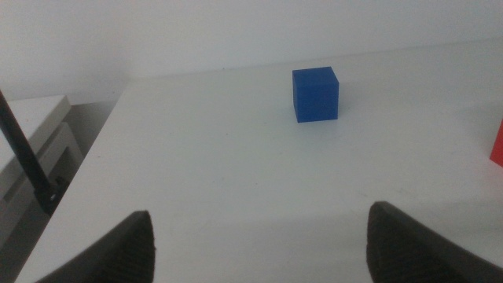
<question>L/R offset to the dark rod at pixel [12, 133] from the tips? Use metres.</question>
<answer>left: 0.299 metres</answer>
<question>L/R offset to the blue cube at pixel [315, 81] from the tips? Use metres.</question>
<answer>right: 0.073 metres</answer>
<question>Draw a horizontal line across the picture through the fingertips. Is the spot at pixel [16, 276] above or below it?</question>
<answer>below</answer>
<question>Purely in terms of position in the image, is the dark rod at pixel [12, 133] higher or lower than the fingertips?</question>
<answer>higher</answer>
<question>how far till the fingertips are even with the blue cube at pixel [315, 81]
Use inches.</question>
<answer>roughly 12.7 inches</answer>
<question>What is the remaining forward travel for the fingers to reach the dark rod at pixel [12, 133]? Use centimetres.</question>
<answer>roughly 32.0 centimetres</answer>
